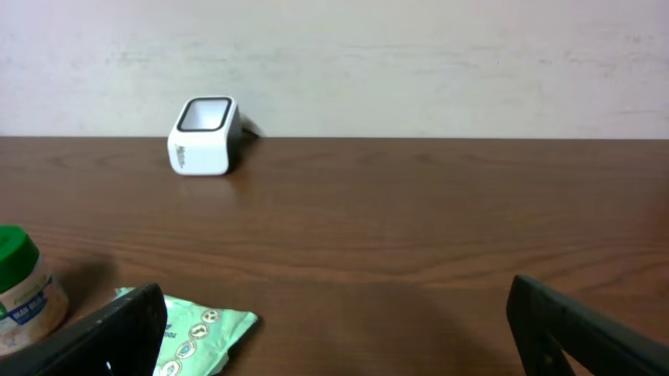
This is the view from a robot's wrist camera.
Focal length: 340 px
Is the green cap seen at (19,254) to the left or right of the teal packet in the image?
a. right b. left
b
Gripper should avoid the teal packet. Up or down in the image?
a. down b. up
b
Moving 3 inches along the pointing direction, do the gripper's fingertips overshoot the teal packet?
a. Yes b. No
b
which way does the green cap seen at (19,254) move in the image to get to the teal packet, up or down?
a. down b. up
a
